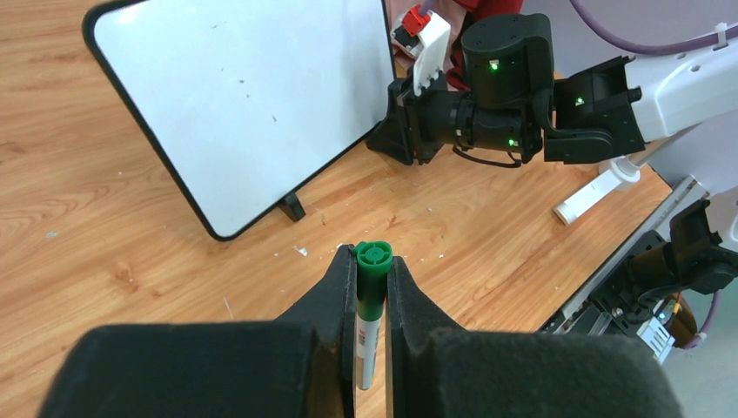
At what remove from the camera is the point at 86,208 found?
0.363 meters

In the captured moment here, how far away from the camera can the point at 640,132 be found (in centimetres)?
30.7

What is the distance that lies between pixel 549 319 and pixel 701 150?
48.8cm

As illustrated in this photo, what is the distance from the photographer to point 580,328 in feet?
1.530

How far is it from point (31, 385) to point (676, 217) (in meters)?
0.677

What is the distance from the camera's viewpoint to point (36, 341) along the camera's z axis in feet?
1.000

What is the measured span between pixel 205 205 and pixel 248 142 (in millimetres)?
69

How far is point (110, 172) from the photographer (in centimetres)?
38.5

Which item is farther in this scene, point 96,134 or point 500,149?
point 96,134

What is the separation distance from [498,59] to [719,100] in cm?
16.5

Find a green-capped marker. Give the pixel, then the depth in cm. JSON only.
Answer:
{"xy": [372, 277], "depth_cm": 11.9}

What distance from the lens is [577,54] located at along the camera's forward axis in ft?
2.442

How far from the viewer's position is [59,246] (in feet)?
1.120

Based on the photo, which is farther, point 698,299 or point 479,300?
point 698,299

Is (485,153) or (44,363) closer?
(44,363)

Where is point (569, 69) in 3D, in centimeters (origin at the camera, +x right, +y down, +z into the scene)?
(39.9, -29.6, 76.6)

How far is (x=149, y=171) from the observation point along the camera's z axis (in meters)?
0.398

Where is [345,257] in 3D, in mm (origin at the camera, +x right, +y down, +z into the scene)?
(-11, 15, 130)
